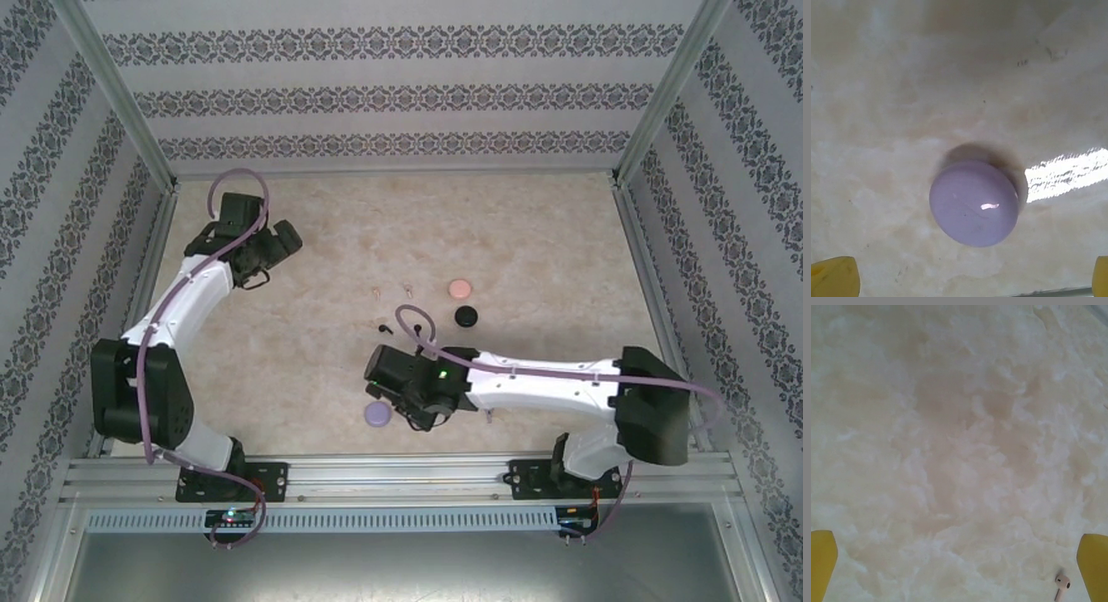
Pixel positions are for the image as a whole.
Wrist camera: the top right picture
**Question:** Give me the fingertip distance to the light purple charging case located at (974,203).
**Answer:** 0.062 meters.

